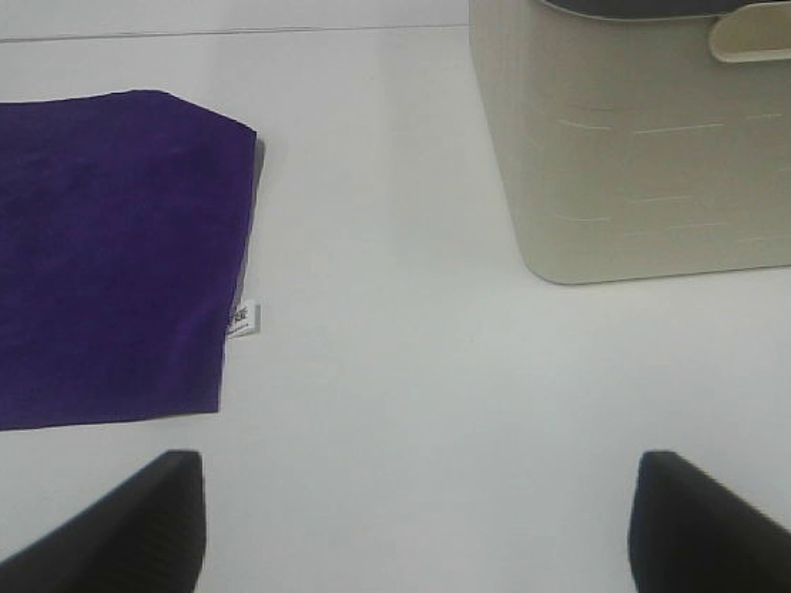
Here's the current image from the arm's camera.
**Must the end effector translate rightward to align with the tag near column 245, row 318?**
No.

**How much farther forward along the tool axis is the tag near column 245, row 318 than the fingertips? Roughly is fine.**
33 cm.

